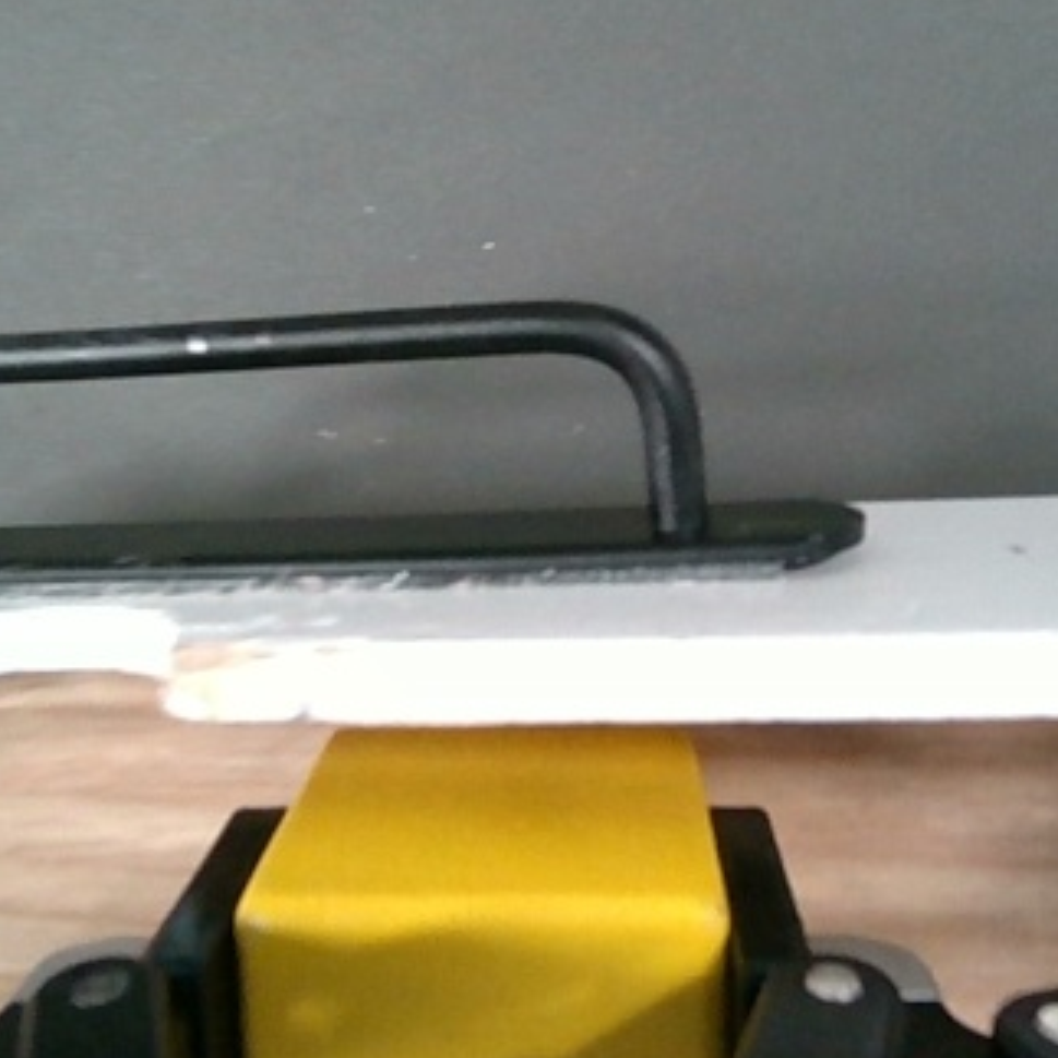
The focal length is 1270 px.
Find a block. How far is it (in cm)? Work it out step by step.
Location: (486, 912)
Edges: (244, 976), (722, 976)
Size in pixels = 722 - 244 = 478 px
Real size ~ 4.7 cm
Distance from the camera = focal length * real size / size in pixels = 1270 * 4.7 / 478 = 12.5 cm
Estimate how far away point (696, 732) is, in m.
0.21
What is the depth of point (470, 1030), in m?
0.12
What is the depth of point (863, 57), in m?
0.29
